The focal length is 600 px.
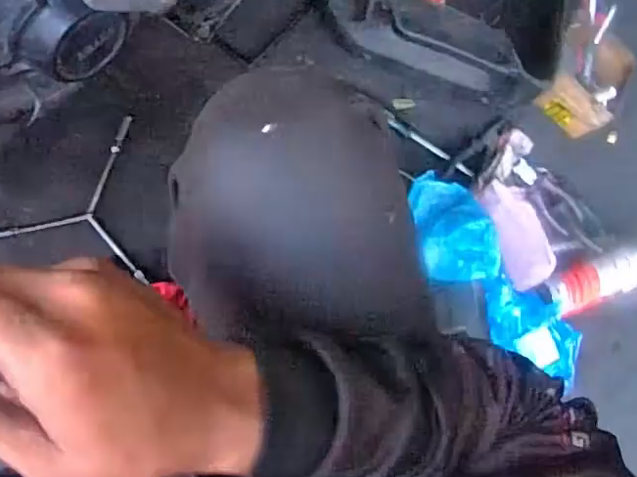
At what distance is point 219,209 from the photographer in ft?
0.965

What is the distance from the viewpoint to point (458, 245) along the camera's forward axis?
0.783 metres

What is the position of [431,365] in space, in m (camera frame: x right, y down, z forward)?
(0.061, 0.066, 0.307)

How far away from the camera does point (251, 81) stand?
301mm

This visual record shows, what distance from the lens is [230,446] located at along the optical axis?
225mm

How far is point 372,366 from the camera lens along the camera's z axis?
0.276m

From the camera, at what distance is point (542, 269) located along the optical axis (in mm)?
821

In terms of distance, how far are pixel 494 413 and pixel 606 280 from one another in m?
0.613

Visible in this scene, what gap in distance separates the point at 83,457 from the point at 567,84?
2.780 feet

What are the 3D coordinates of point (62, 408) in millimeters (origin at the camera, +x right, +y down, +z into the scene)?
(-76, 55, 170)

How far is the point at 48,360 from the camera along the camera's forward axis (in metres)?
0.163

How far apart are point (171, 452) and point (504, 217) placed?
0.697m

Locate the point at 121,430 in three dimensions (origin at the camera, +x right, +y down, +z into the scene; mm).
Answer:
(-61, 65, 184)

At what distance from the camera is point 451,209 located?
799 millimetres

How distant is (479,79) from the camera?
0.782 metres
